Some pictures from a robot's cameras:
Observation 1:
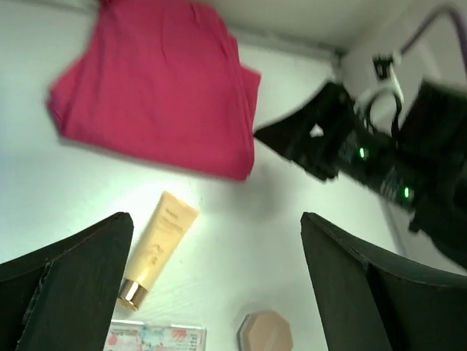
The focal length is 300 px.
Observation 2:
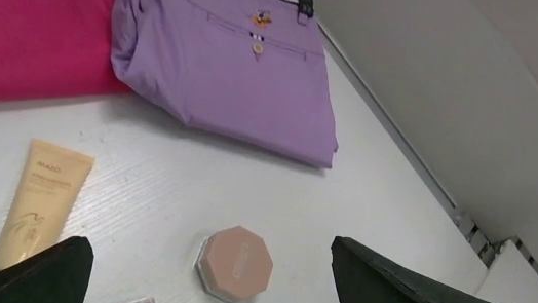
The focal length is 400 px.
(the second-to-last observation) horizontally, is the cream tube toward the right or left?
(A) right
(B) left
(B)
